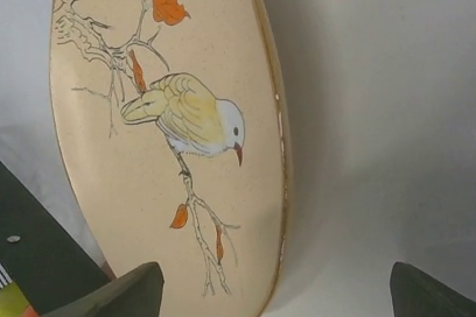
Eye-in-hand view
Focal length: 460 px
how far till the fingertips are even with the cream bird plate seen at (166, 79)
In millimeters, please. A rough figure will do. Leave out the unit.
109
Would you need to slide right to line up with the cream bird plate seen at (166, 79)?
no
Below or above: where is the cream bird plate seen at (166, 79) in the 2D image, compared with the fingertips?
above
